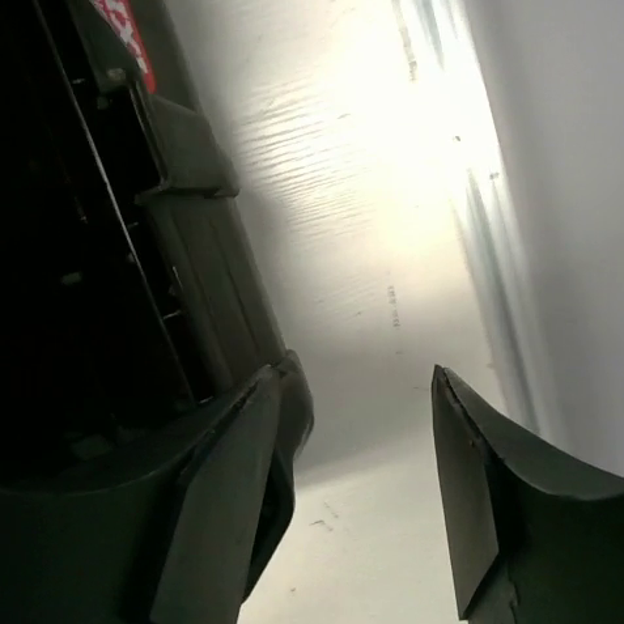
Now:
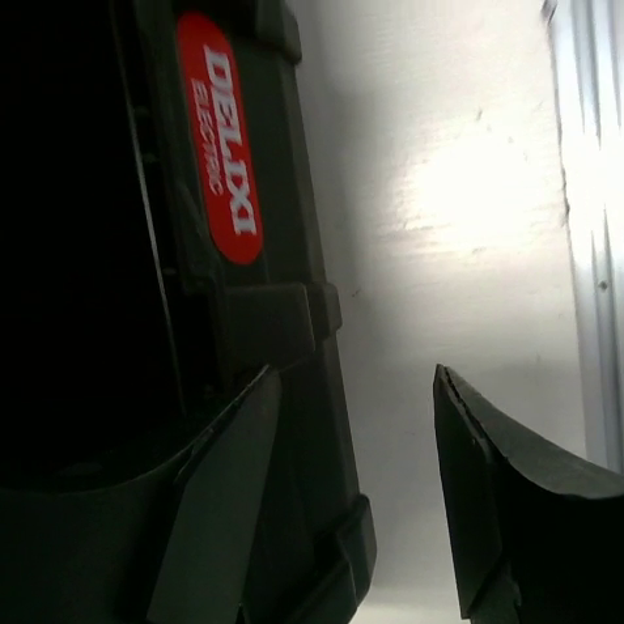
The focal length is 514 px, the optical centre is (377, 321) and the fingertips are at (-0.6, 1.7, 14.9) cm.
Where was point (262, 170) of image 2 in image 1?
[141, 18]
